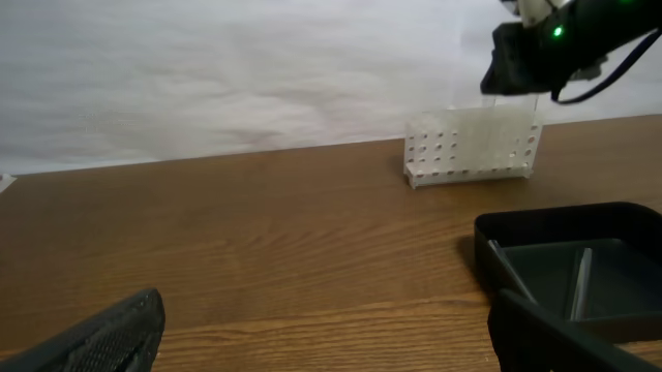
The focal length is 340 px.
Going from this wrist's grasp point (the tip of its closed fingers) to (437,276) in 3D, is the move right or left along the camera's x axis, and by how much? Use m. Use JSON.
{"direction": "right", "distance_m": 0.114}

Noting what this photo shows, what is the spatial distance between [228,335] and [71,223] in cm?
32.8

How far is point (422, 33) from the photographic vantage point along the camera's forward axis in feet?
1.82

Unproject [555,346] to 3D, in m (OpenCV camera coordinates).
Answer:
(0.048, 0.033, 0.068)

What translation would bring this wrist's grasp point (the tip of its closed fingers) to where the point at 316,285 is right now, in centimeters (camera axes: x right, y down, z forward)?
(-0.8, 6.4, 24.1)

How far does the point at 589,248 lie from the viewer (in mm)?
354

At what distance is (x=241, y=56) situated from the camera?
547 mm

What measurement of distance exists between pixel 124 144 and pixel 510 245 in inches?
24.85

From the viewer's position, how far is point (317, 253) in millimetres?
380

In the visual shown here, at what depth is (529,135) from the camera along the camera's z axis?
1.510ft

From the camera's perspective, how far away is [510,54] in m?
0.33

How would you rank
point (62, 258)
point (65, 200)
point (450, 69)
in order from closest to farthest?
1. point (62, 258)
2. point (65, 200)
3. point (450, 69)

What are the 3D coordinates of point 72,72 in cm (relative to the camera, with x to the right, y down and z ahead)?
(-40.5, -18.5, 53.7)

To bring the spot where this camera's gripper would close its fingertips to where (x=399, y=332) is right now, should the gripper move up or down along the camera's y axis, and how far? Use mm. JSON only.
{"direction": "down", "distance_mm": 88}

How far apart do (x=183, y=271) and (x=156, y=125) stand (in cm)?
33.5

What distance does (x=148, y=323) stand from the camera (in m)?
0.09

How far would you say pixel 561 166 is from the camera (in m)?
0.51

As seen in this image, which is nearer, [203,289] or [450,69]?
[203,289]

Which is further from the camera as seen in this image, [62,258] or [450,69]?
[450,69]

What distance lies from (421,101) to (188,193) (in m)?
0.43

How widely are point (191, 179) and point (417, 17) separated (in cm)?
45.7

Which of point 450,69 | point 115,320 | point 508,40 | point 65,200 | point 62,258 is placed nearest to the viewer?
point 115,320

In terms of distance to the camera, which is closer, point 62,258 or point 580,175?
point 62,258

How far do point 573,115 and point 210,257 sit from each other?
71.1 cm

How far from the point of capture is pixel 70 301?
339mm

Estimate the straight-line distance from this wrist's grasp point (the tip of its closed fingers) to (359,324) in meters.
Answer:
0.22

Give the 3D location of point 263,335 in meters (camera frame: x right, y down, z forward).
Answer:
(-0.053, 0.130, 0.292)
